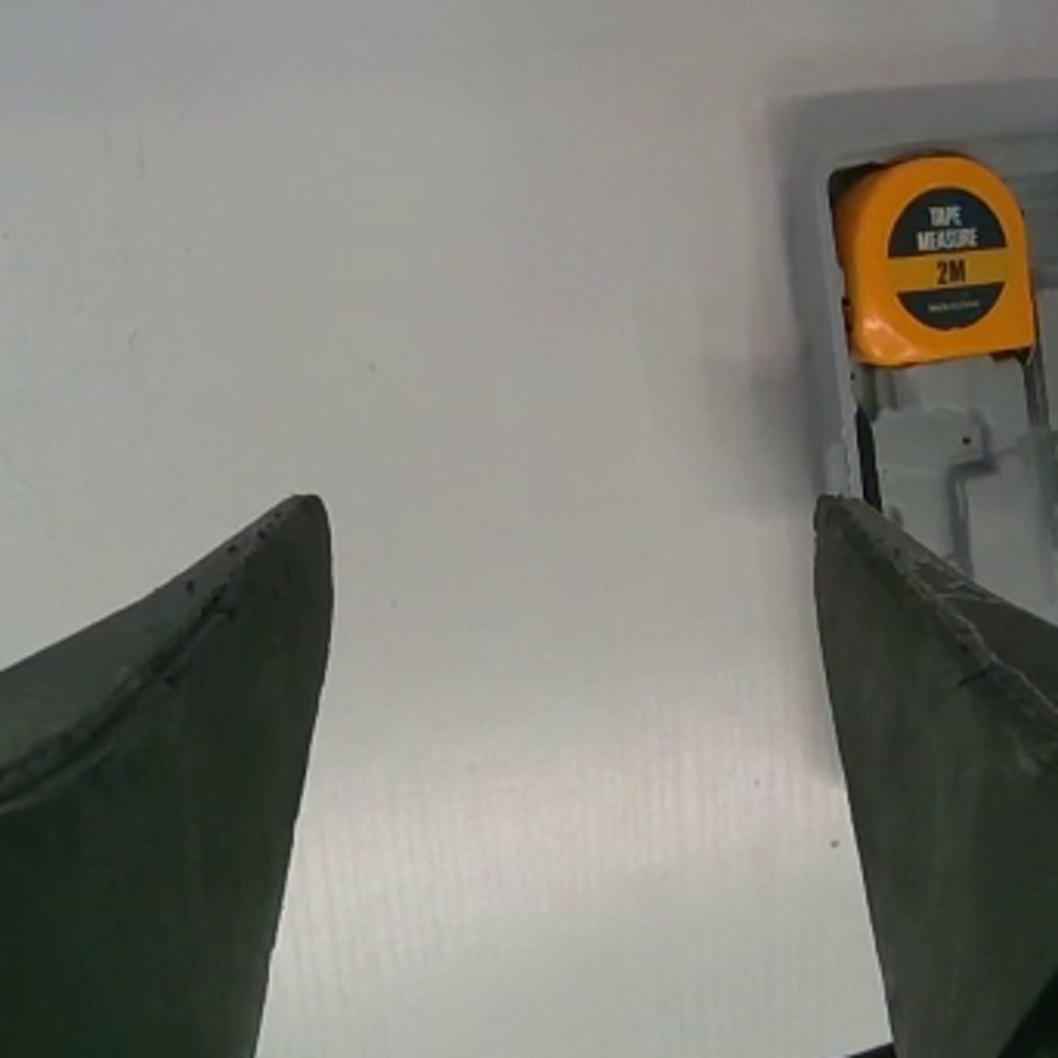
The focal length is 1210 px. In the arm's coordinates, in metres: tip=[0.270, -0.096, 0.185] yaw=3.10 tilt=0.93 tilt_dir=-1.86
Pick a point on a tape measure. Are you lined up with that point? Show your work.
Tape measure: pixel (932, 227)
Where the gripper would land if lowered straight down: (368, 456)
Gap right in the picture ≈ 0.155 m
Gap up in the picture ≈ 0.061 m
Picture right, in the arm's axes = (cos(yaw), sin(yaw)) = (cos(3.10), sin(3.10)) = (-0.999, 0.042)
Picture up, in the arm's axes = (-sin(yaw), cos(yaw)) = (-0.042, -0.999)
Move = gap right × picture right + gap up × picture up = 0.155 × (-0.999, 0.042) + 0.061 × (-0.042, -0.999) = (-0.157, -0.054) m
Goal = tip + move = (0.270, -0.096) + (-0.157, -0.054) = (0.113, -0.150) m
Distance to move = √((-0.157)² + (-0.054)²) = 0.166 m
Lined up (within 0.02 m)? 0.166 ≥ 0.02, so no
